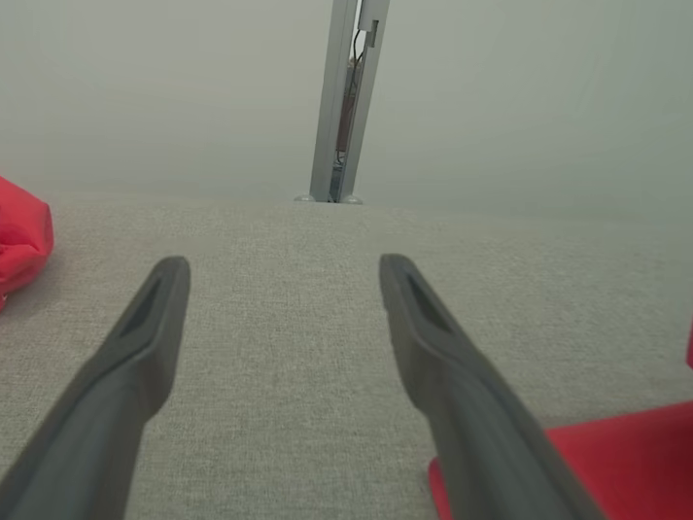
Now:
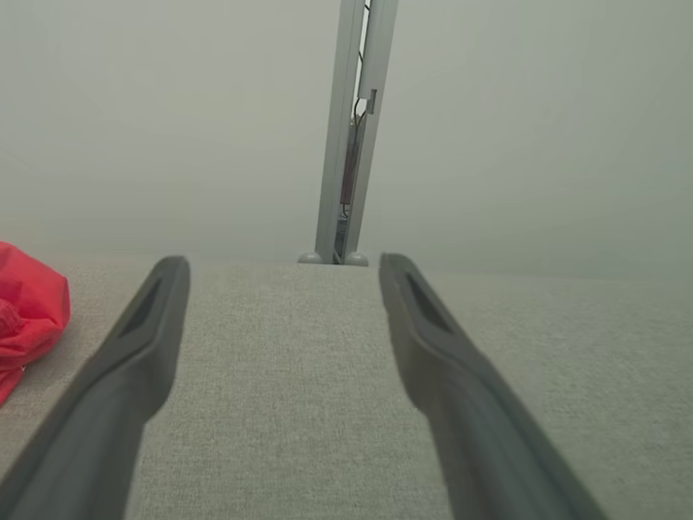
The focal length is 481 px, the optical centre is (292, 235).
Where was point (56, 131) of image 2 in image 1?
[37, 62]
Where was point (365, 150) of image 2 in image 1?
[364, 89]
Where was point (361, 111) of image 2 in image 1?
[360, 48]
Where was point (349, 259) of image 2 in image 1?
[345, 201]
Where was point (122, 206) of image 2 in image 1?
[109, 144]
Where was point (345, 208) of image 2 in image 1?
[340, 155]
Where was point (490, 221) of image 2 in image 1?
[489, 164]
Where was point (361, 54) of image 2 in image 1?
out of view
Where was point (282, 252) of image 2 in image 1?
[275, 194]
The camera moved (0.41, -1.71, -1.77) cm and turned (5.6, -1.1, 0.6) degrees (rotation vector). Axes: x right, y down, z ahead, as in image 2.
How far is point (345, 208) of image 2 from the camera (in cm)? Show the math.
Same point in image 1: (340, 155)
Lens distortion: small
With the camera's turn undone = (340, 155) rotated by (-5.6, 1.1, -0.6) degrees = (348, 202)
Shift in y = 202 - 208 = -6 px, too small to triangulate
Estimated depth ≈ 74.5 cm
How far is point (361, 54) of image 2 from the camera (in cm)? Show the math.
Same point in image 1: out of view, so can't triangulate
Estimated depth ≈ 64.9 cm
